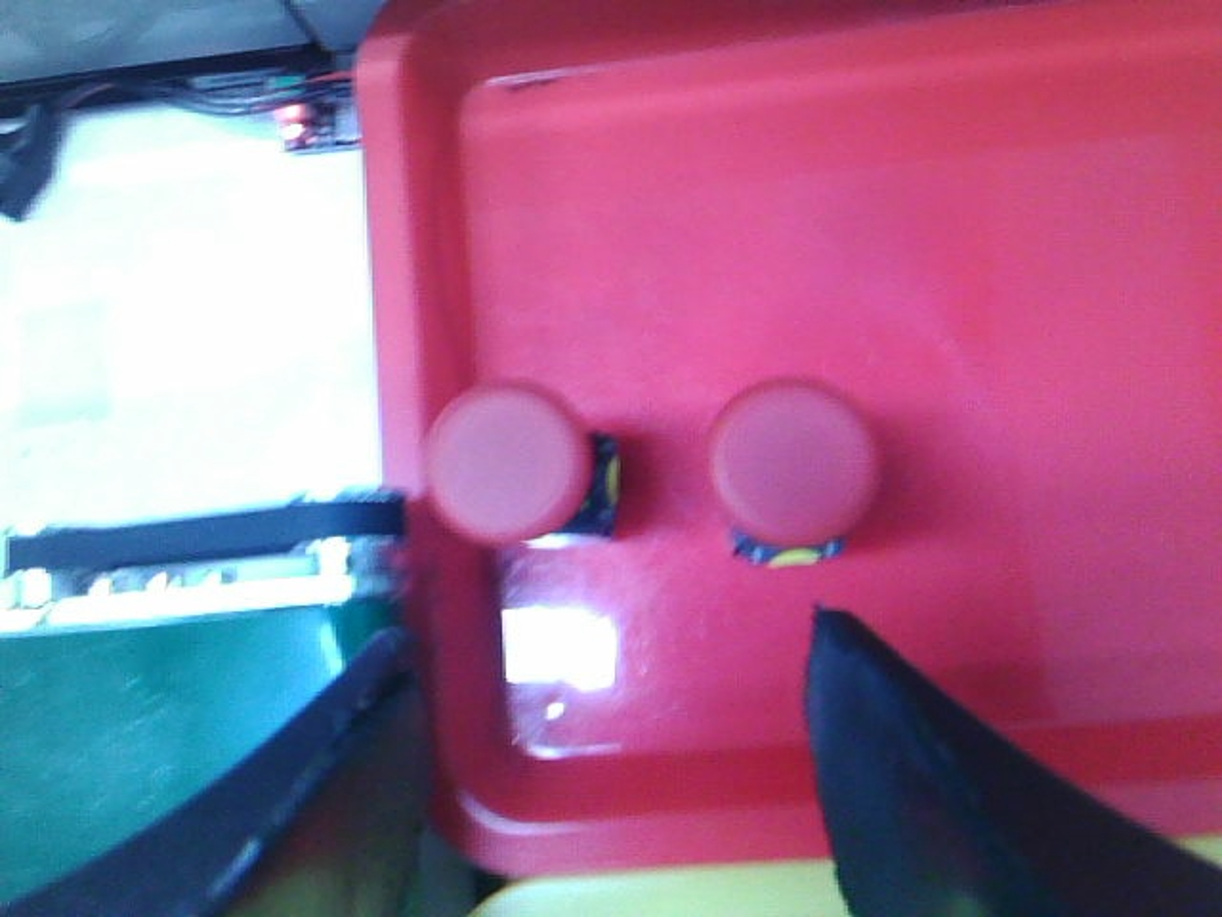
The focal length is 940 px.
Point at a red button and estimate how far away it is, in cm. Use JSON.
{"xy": [791, 449], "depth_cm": 20.3}
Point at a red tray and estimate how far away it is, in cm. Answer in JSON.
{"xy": [646, 209], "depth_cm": 29.8}
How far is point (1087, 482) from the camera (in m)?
0.27
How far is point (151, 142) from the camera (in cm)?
32.1
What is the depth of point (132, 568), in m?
0.23
